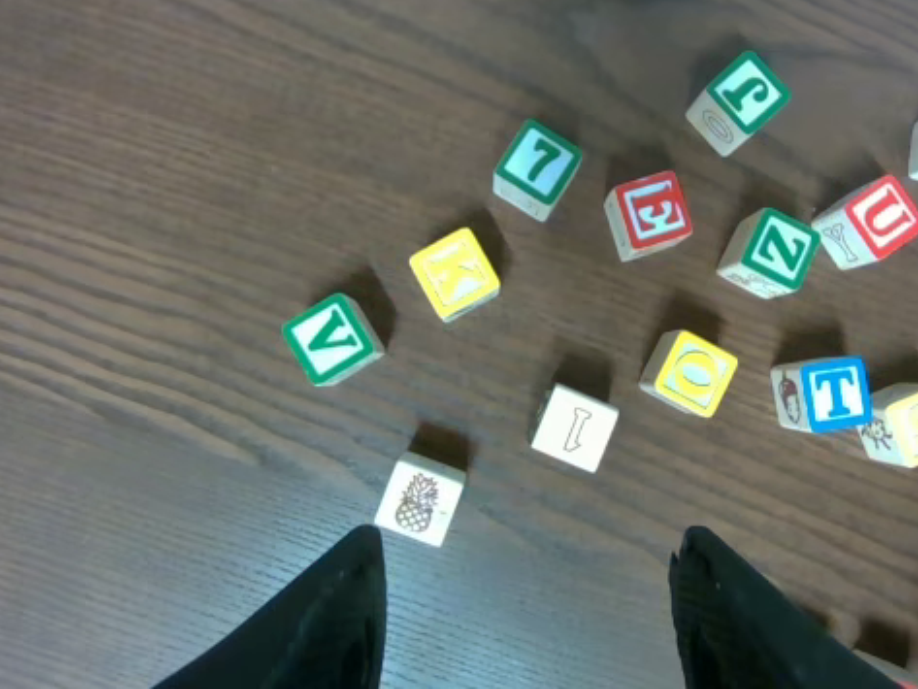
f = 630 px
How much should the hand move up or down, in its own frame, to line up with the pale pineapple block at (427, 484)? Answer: Move 100mm down.
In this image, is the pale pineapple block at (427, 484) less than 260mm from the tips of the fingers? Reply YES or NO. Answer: YES
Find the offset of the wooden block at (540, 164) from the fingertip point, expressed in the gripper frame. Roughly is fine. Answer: I'd say 7mm right, 20mm up and 212mm forward.
